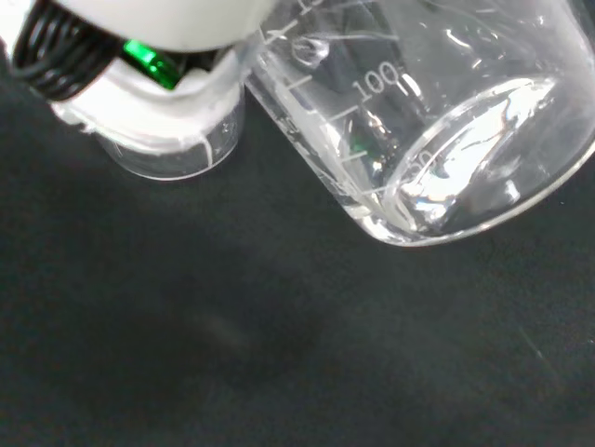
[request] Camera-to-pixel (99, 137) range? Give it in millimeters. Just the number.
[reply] 241
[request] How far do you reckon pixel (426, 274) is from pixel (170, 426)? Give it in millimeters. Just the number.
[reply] 113
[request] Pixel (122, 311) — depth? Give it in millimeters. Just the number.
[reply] 218
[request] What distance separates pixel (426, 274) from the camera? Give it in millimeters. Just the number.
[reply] 230
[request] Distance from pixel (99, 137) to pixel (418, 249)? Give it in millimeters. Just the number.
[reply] 142
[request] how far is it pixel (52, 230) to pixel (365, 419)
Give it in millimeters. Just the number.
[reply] 142
